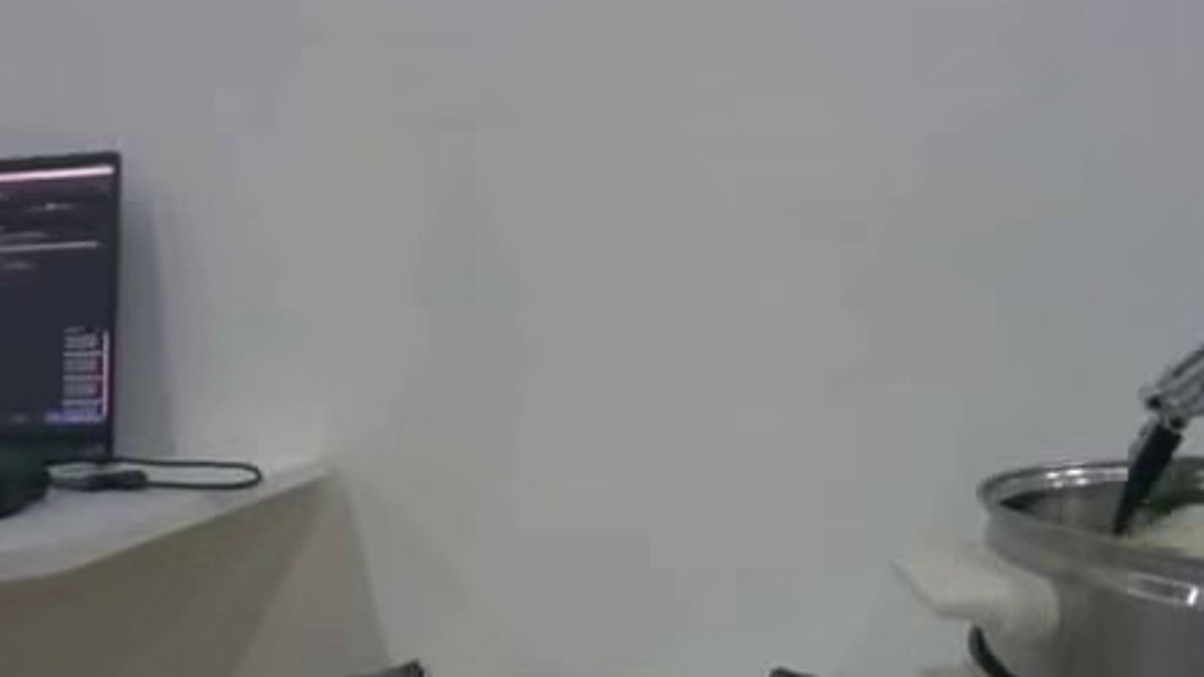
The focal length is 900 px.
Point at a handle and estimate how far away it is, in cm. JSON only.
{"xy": [971, 585], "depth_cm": 36.0}
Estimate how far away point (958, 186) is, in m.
0.660
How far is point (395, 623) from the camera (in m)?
0.765
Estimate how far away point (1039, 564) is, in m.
0.349
